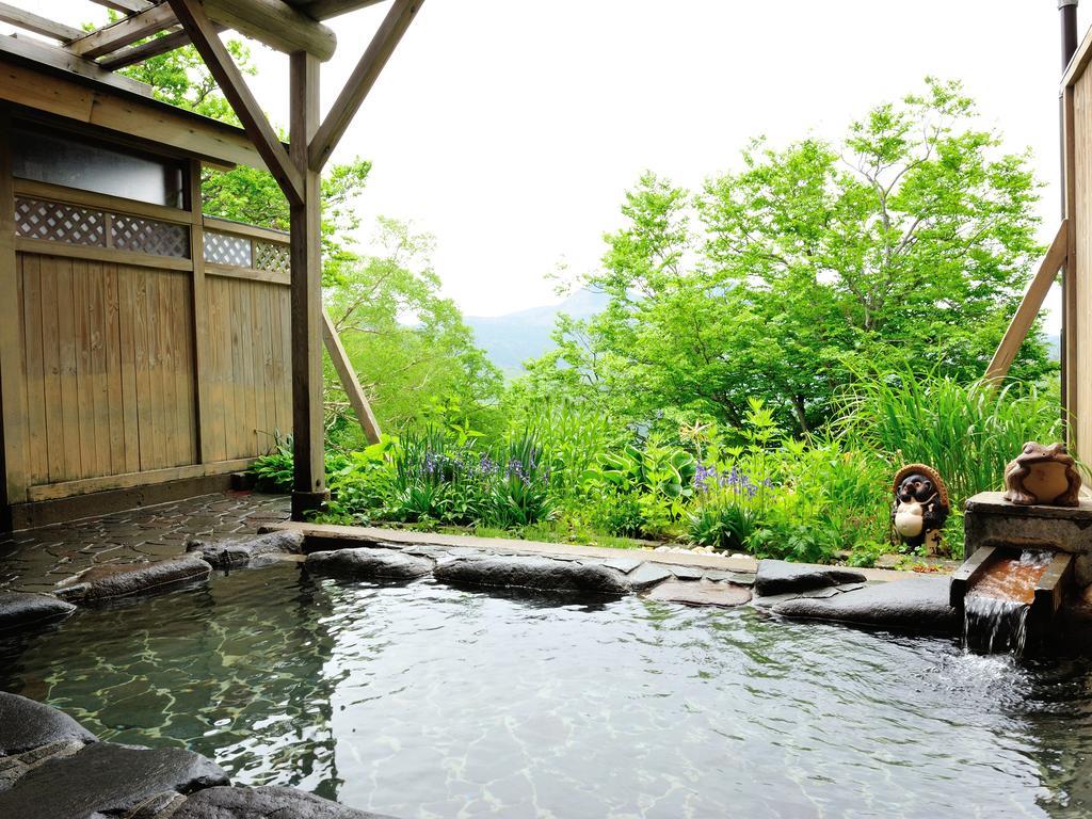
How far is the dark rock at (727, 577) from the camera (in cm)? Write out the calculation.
Opposite edges: (705, 575), (754, 580)
Real span ≈ 27.1 cm
Span in the image = sqrt((754 - 705)^2 + (580 - 575)^2) = 49 px
Focal length ≈ 780 px
Distance = focal length * real span / span in the image = 780 * 27.1 / 49 = 431.4 cm
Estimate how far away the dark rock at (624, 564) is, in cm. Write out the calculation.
Opposite edges: (601, 564), (642, 561)
Real span ≈ 23.8 cm
Span in the image = sqrt((642 - 601)^2 + (564 - 561)^2) = 41 px
Distance = focal length * real span / span in the image = 780 * 23.8 / 41 = 452.8 cm
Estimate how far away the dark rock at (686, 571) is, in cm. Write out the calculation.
Opposite edges: (671, 571), (703, 575)
Real span ≈ 18.5 cm
Span in the image = sqrt((703 - 671)^2 + (575 - 571)^2) = 32 px
Distance = focal length * real span / span in the image = 780 * 18.5 / 32 = 450.9 cm
